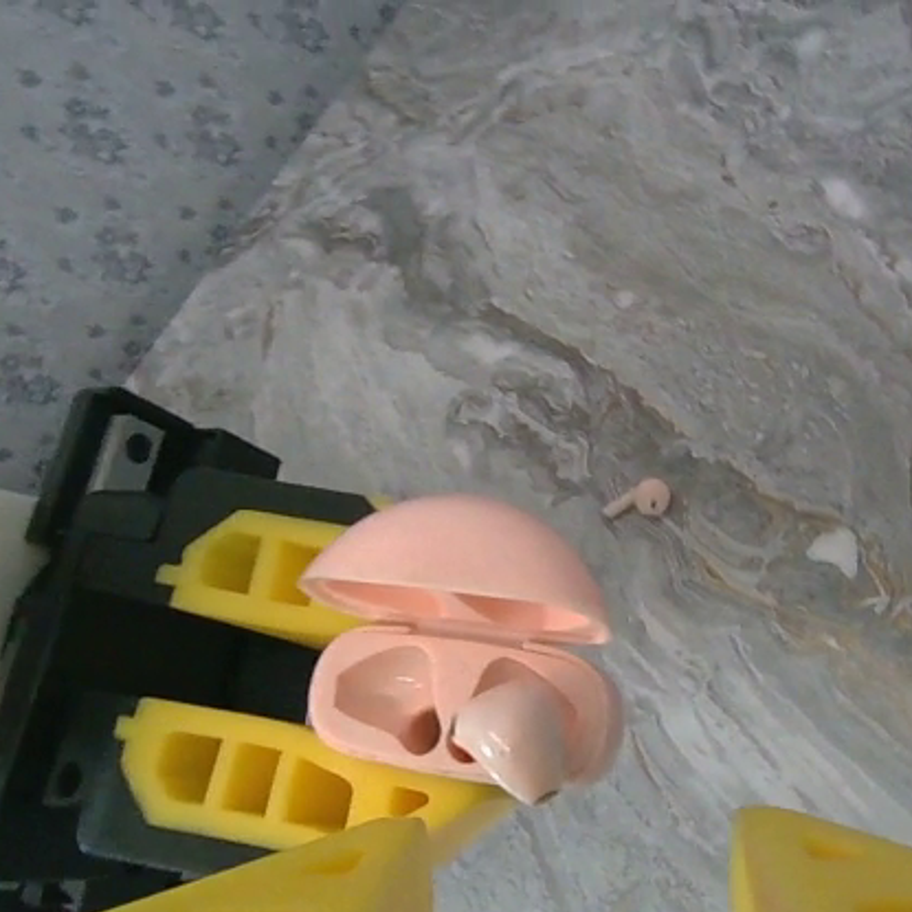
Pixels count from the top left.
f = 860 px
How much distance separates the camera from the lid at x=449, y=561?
12 cm
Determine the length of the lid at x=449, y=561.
4 cm
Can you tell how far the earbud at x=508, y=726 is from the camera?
12 cm
